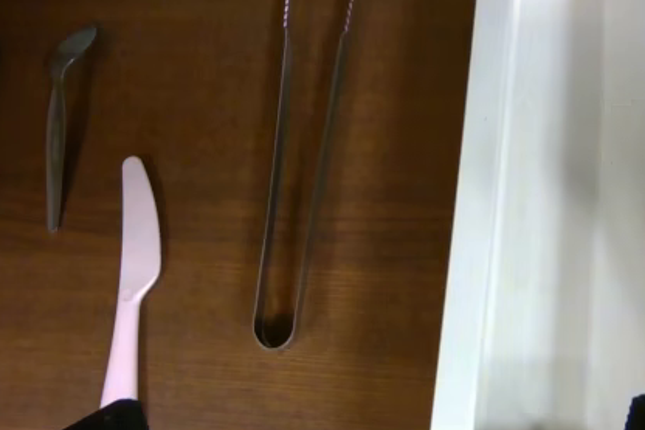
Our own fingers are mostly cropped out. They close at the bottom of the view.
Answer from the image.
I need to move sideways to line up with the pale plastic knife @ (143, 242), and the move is 14 cm to the left.
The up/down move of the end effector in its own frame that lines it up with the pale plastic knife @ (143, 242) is 5 cm down.
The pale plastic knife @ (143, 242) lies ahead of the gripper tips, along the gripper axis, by 18 cm.
